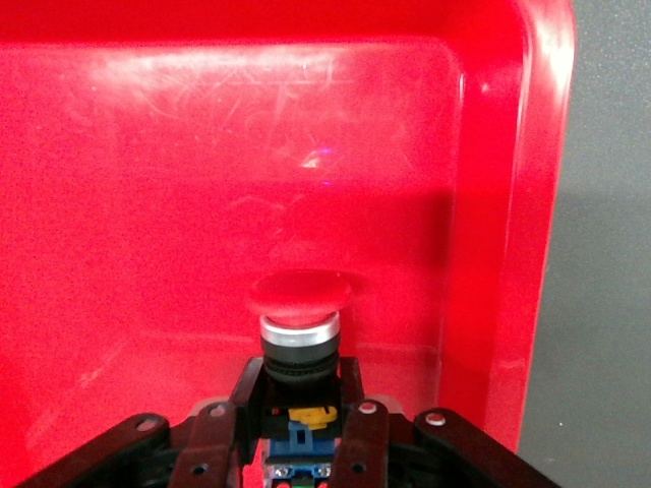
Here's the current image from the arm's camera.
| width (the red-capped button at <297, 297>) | 1.4 inches |
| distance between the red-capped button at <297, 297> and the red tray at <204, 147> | 2.6 inches |
